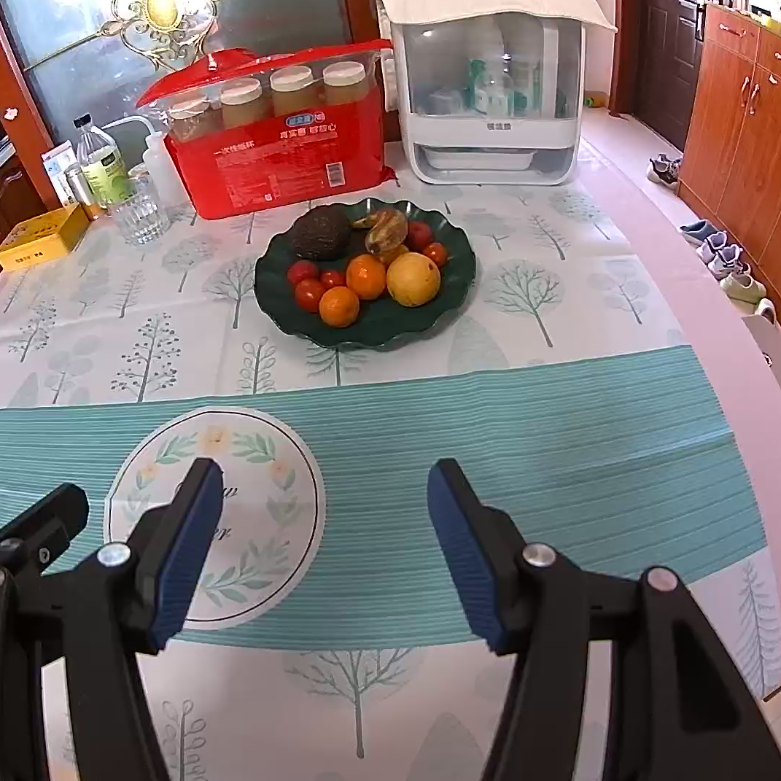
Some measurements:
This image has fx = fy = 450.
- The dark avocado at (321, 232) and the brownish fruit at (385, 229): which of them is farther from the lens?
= dark avocado
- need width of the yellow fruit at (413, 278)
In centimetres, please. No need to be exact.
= 5
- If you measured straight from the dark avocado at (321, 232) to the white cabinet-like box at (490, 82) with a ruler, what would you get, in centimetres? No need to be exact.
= 31
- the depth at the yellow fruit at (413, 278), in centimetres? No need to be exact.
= 42
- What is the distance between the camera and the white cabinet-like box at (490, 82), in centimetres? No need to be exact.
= 48
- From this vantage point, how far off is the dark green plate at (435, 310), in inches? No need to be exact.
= 17
